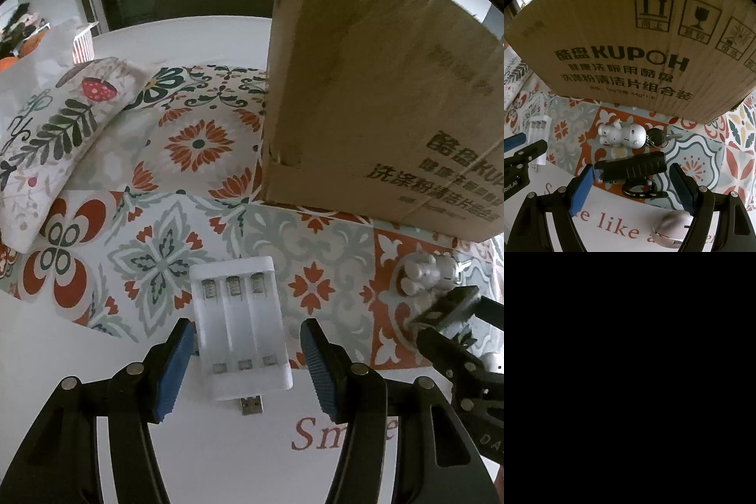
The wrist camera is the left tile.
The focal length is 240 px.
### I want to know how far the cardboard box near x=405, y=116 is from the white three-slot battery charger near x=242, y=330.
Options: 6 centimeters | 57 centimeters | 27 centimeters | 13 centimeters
13 centimeters

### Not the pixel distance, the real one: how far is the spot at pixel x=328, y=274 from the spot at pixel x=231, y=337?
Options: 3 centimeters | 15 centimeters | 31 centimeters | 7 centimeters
7 centimeters

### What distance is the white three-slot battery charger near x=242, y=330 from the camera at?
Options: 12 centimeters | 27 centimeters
12 centimeters

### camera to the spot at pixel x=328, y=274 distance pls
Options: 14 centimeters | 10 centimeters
14 centimeters

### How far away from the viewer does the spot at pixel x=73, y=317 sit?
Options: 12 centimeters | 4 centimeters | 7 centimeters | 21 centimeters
12 centimeters

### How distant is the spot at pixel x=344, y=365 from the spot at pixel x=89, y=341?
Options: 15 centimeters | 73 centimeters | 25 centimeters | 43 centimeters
15 centimeters

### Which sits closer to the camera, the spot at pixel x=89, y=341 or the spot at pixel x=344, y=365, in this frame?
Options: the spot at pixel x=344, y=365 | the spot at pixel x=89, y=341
the spot at pixel x=344, y=365

